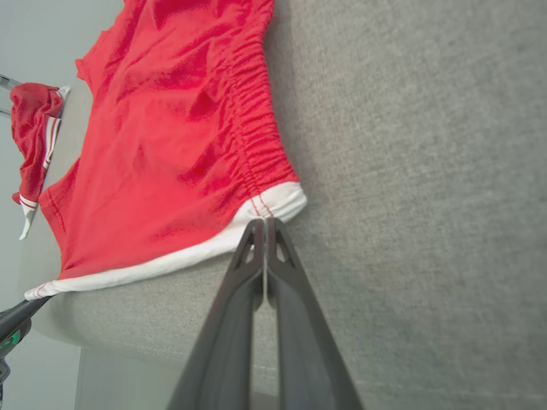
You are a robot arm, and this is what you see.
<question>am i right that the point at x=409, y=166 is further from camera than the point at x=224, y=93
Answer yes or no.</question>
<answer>No</answer>
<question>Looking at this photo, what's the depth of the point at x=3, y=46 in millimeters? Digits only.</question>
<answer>737</answer>
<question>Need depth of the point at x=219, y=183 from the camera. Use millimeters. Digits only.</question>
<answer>137</answer>
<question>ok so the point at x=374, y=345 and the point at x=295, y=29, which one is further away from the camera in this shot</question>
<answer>point at x=295, y=29</answer>
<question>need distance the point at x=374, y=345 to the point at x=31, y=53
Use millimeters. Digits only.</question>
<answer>1133</answer>
